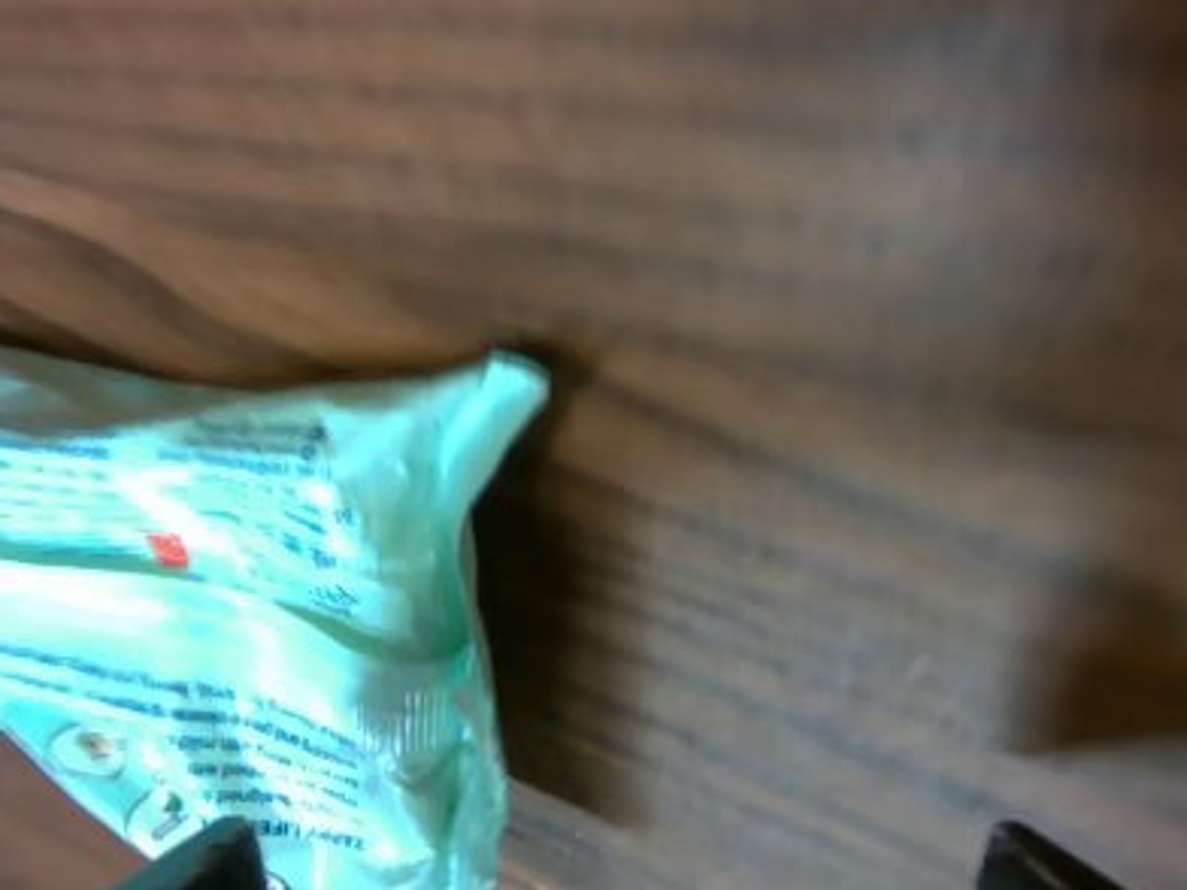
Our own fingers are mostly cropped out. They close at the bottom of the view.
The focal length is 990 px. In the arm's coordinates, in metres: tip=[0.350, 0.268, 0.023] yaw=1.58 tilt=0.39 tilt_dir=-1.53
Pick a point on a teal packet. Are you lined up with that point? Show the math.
Teal packet: at (149, 564)
Where the gripper would land: (716, 694)
Gap right in the image ~ -0.064 m
Gap up in the image ~ 0.016 m
Image right, in the arm's axes = (cos(yaw), sin(yaw)) = (cos(1.58), sin(1.58)) = (-0.009, 1.000)
Image up, in the arm's axes = (-sin(yaw), cos(yaw)) = (-1.000, -0.009)
Move = gap right * image right + gap up * image up = -0.064 * (-0.009, 1.000) + 0.016 * (-1.000, -0.009) = (-0.015, -0.064) m
Goal = tip + move = (0.350, 0.268) + (-0.015, -0.064) = (0.335, 0.204) m
Length of the move = sqrt((-0.015)**2 + (-0.064)**2) = 0.066 m
Lined up (within 0.02 m)? 0.066 >= 0.02, so no
